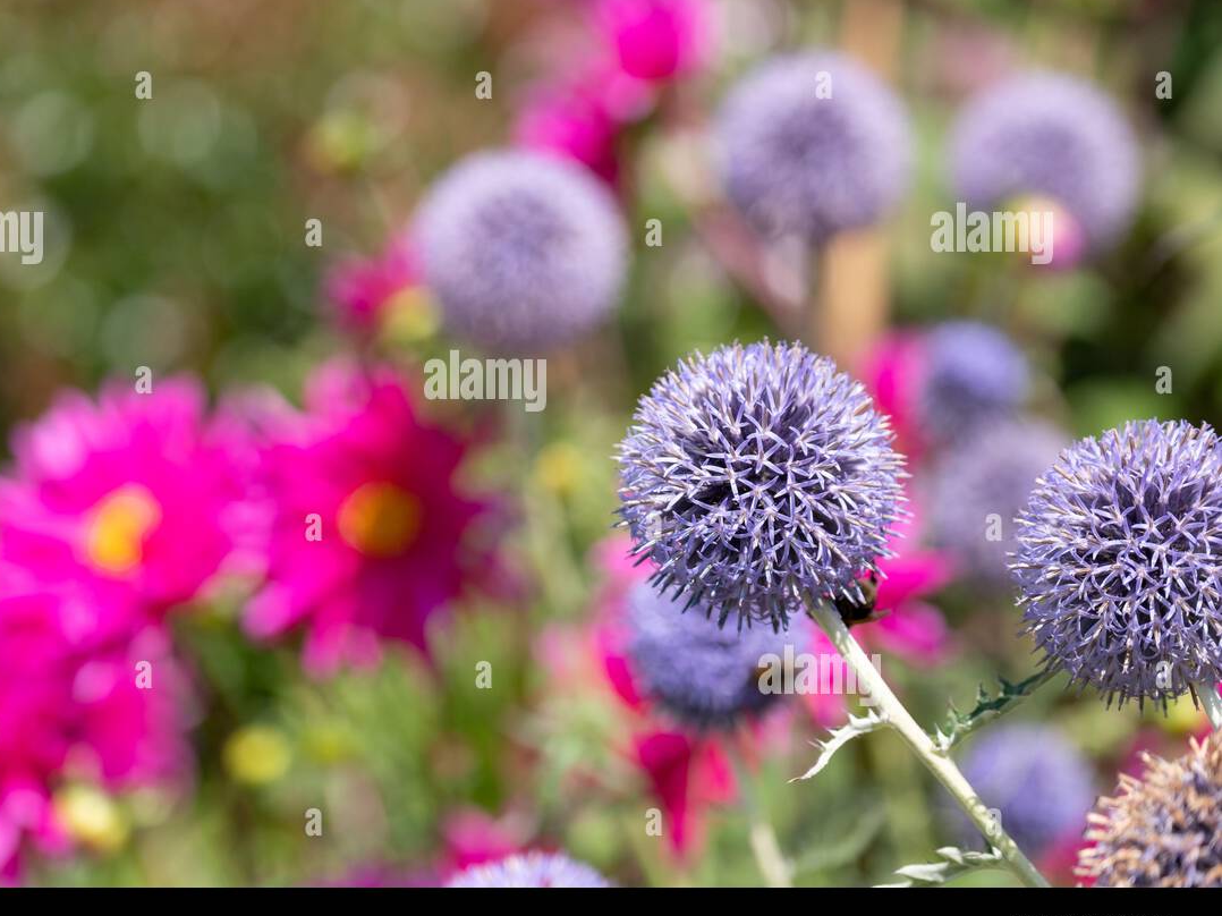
Question: From this vantage point, how far off is the spiky flower globe seen at column 760, row 483? (in m)
Answer: 0.328 m or so.

Question: how wide would u say the green leaf seen at column 986, row 709 is
(in m)
Answer: It's about 0.005 m across.

Question: What is the Euclidean distance between the green leaf seen at column 986, row 709 and the spiky flower globe seen at column 760, row 483? (in m)
Answer: My estimate is 0.045 m.

Question: how wide would u say the spiky flower globe seen at column 760, row 483 is
(in m)
Answer: roughly 0.040 m

